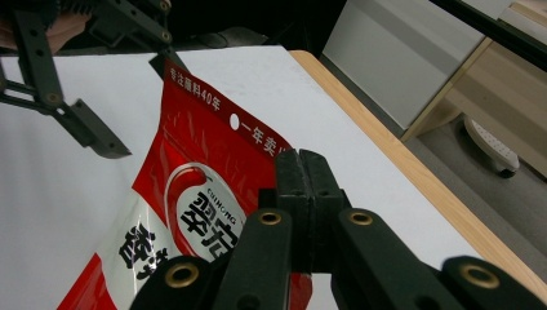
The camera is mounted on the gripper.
**Question:** Depth reading at the surface at (538, 115)?
**Answer:** Somewhere near 1.058m.

**Question:** Depth reading at the surface at (39, 291)?
**Answer:** Somewhere near 0.220m.

**Question:** Depth reading at the surface at (413, 146)?
**Answer:** Somewhere near 1.532m.

**Question:** Depth reading at the surface at (203, 40)?
**Answer:** Somewhere near 1.578m.

